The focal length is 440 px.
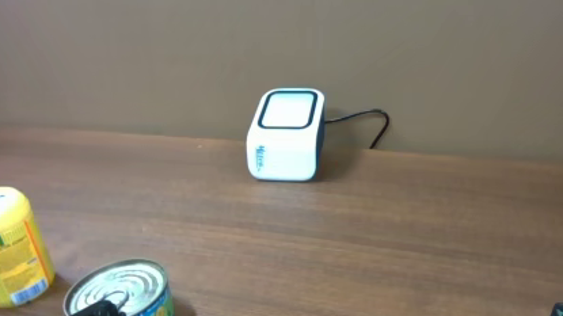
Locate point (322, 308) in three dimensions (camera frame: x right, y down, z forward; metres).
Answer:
(0.034, 0.122, 0.354)

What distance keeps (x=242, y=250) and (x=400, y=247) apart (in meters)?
0.156

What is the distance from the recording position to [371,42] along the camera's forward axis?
0.587 m

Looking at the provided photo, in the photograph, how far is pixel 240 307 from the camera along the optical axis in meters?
0.368

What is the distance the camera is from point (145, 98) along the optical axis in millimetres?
759

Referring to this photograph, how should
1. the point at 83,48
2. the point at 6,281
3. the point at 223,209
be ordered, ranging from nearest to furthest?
the point at 6,281
the point at 223,209
the point at 83,48

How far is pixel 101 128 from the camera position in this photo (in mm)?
821

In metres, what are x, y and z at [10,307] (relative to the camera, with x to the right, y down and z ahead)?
(-0.226, 0.126, 0.396)

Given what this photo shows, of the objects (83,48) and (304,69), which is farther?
(83,48)

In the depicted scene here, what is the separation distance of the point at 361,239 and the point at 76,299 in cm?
25.1

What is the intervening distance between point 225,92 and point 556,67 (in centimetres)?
46.8

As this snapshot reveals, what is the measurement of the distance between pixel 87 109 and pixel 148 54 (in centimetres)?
17.6

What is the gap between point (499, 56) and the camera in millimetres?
534

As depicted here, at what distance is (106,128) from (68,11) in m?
0.198

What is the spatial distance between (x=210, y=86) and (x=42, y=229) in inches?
12.24

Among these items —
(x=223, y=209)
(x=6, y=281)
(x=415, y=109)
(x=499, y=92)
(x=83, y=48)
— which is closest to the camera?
(x=6, y=281)

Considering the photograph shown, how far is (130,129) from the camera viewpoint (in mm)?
798

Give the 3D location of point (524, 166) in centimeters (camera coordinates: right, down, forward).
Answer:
(31.7, 1.0, 54.0)

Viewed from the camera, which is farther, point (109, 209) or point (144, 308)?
point (109, 209)

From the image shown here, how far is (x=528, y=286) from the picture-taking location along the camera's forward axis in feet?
1.135

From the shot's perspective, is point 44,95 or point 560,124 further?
point 44,95

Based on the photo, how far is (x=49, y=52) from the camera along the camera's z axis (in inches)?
31.11

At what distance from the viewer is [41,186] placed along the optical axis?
2.035ft
